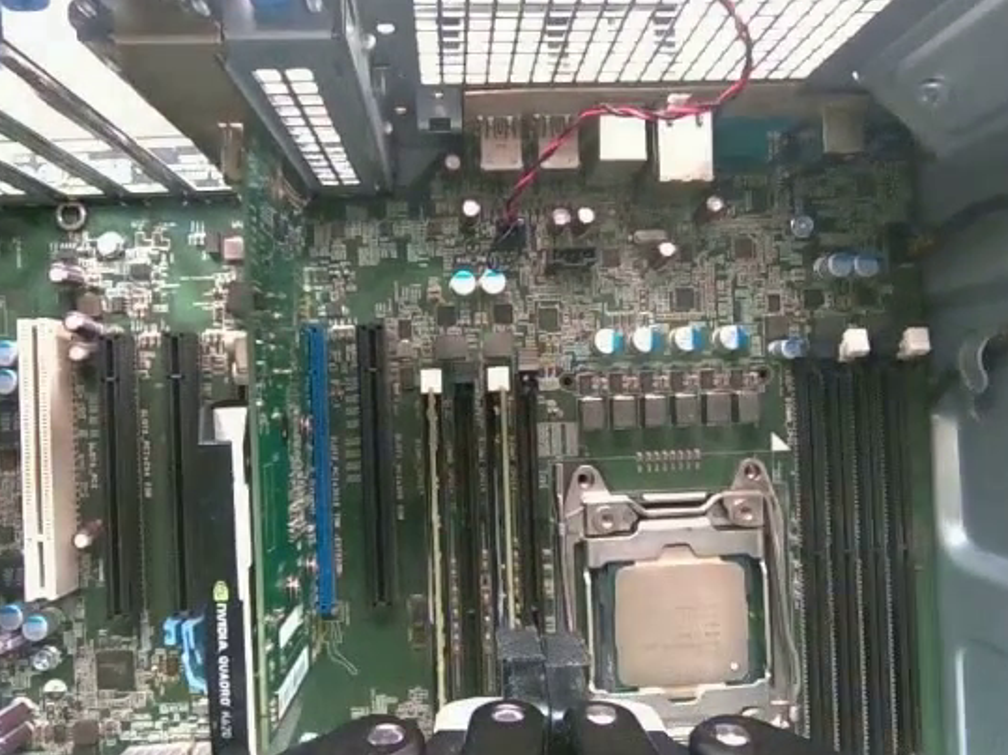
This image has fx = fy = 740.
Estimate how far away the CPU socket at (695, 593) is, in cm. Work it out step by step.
Real size: about 7.5 cm
Edges: (562, 604), (790, 586)
Size in the image = sqrt((790 - 562)^2 + (604 - 586)^2) = 229 px
Depth = focal length * real size / size in the image = 740 * 7.5 / 229 = 24.2 cm
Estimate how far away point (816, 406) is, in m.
0.25
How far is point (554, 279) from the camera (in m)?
0.25
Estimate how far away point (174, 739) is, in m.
0.24
